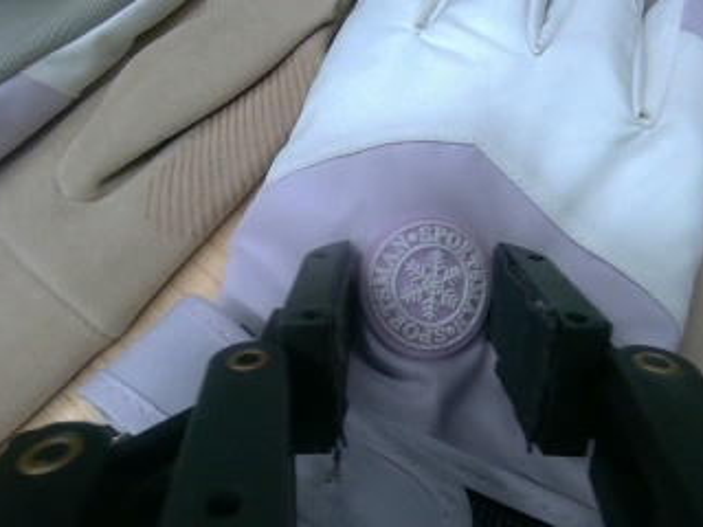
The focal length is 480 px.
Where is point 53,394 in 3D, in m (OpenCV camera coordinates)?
(-0.077, 0.034, 0.127)

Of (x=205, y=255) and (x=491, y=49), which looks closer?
(x=491, y=49)

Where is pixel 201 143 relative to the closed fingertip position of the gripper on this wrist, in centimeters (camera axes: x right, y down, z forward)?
(-6.0, -4.3, 3.6)

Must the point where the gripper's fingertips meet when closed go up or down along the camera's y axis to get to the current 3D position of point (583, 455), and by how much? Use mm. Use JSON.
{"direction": "down", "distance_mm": 23}

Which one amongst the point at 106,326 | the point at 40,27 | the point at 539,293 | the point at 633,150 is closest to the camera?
the point at 539,293

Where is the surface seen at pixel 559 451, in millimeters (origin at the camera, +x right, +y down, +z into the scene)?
(32, 29, 71)

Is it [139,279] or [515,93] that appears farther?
[139,279]

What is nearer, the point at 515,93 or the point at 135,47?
the point at 515,93

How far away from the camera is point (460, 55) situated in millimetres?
110

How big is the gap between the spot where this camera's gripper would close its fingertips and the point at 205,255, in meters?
0.065

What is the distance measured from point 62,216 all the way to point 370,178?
9.9 cm

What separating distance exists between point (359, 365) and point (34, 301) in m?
0.102

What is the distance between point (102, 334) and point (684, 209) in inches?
5.71

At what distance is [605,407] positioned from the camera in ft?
0.212

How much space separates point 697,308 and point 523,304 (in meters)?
0.059

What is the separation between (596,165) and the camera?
9.8cm

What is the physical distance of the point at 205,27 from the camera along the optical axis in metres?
0.159

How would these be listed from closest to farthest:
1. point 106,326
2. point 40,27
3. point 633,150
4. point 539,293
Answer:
point 539,293, point 633,150, point 106,326, point 40,27

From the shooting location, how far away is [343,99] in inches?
4.28

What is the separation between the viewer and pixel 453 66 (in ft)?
0.355

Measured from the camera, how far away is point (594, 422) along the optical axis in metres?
0.068

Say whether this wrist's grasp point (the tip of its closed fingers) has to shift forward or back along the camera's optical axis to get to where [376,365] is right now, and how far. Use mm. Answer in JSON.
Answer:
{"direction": "back", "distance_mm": 25}

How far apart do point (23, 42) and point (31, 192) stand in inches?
1.85

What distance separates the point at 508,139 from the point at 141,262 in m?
0.104

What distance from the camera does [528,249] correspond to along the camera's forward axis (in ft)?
0.277

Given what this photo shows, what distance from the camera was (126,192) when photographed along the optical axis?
0.143m

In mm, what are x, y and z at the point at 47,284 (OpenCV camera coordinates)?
(-85, 6, 137)
